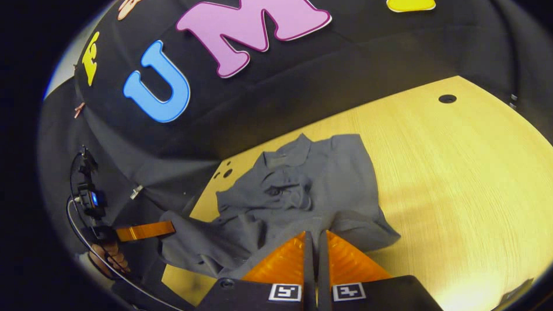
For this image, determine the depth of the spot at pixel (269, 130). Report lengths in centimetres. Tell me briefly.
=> The spot at pixel (269, 130) sits 71.4 centimeters from the camera.
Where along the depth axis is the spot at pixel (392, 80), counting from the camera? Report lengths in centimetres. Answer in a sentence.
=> Seen from the camera, the spot at pixel (392, 80) lies at a depth of 45.1 centimeters.
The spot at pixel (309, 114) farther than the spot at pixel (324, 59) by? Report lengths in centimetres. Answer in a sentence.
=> Relative to the camera, the spot at pixel (309, 114) is deeper than the spot at pixel (324, 59) by 18.5 centimeters.
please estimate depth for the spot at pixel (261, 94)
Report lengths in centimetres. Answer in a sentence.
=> As far as I can tell, the spot at pixel (261, 94) is 56.5 centimeters from the camera.
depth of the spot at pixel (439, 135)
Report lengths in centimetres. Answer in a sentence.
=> From the viewpoint of this photo, the spot at pixel (439, 135) is 28.4 centimeters away.
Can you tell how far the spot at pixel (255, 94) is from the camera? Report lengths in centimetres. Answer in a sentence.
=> The estimated depth of the spot at pixel (255, 94) from the camera is 56.5 centimeters.
